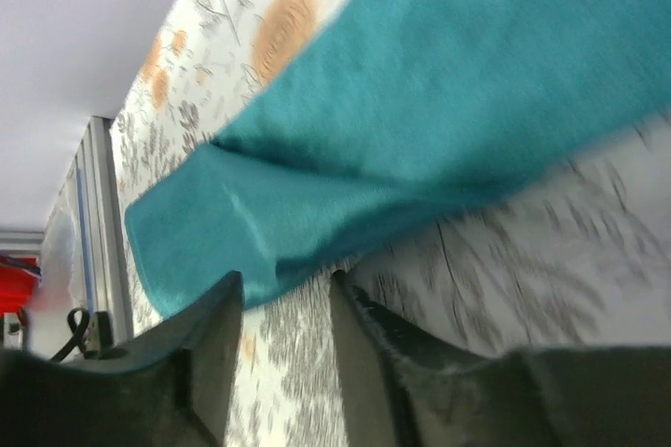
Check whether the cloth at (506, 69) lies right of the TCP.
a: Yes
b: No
a
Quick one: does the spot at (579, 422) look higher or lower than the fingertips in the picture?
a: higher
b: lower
b
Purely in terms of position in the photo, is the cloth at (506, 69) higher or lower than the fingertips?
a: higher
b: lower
a
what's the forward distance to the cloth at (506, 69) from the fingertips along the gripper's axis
0.5 inches
